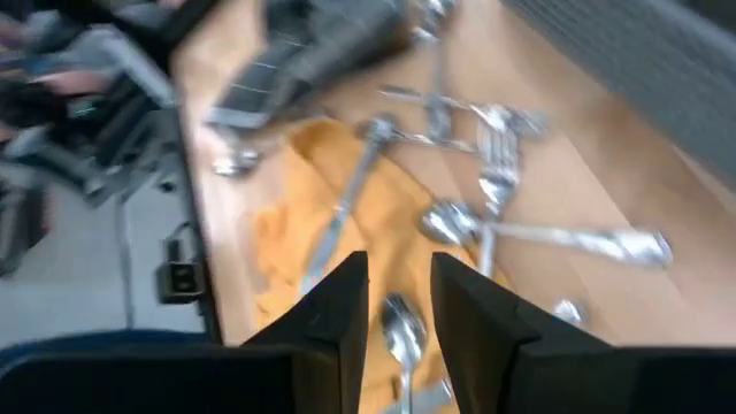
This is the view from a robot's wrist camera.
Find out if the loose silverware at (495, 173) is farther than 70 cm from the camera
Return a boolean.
False
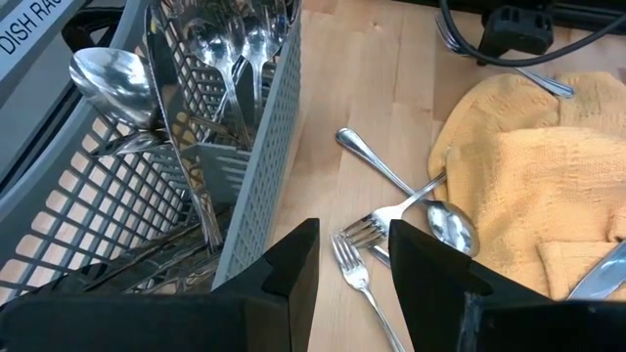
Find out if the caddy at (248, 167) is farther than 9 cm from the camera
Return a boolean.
True
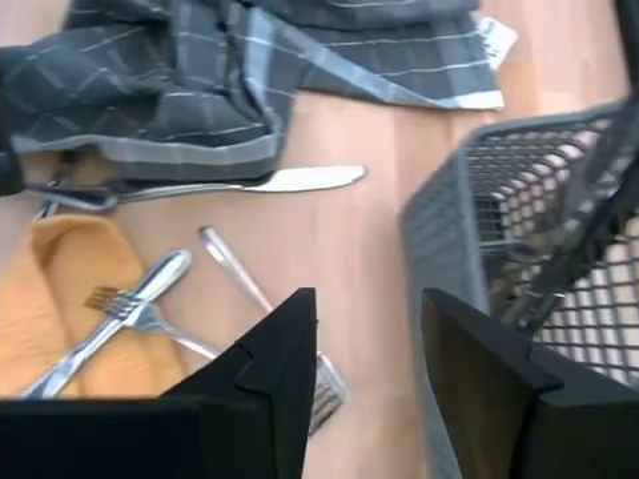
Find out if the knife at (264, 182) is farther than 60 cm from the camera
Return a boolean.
False
